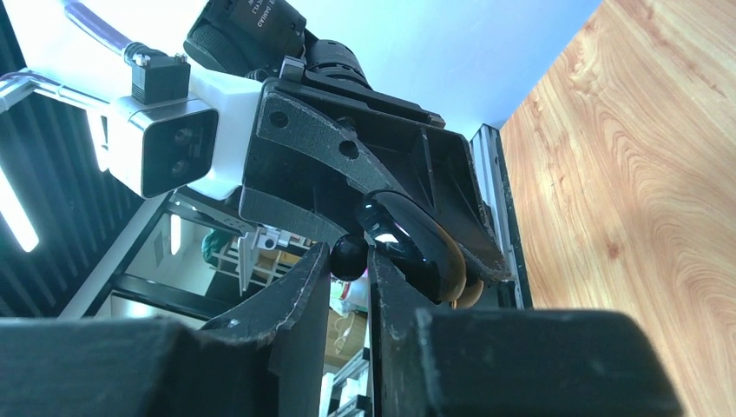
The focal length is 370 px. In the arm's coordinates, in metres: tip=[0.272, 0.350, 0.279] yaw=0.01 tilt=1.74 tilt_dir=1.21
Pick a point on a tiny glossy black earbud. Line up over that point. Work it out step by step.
Tiny glossy black earbud: pixel (412, 239)
Going straight down, the gripper lands: right of the image
Offset right in the image ~ 0.023 m, ignoring height (the point only appears left of the landing spot because of the viewpoint)
Offset up in the image ~ -0.014 m
Image right, in the arm's axes = (cos(yaw), sin(yaw)) = (cos(0.01), sin(0.01)) = (1.000, 0.010)
Image up, in the arm's axes = (-sin(yaw), cos(yaw)) = (-0.010, 1.000)
Move = offset right * image right + offset up * image up = 0.023 * (1.000, 0.010) + (-0.014) * (-0.010, 1.000) = (0.023, -0.014) m
Goal = tip + move = (0.272, 0.350) + (0.023, -0.014) = (0.295, 0.336) m
Distance to move = sqrt(0.023**2 + (-0.014)**2) = 0.027 m
Lined up before the move (within 0.02 m)? 0.027 >= 0.02, so no
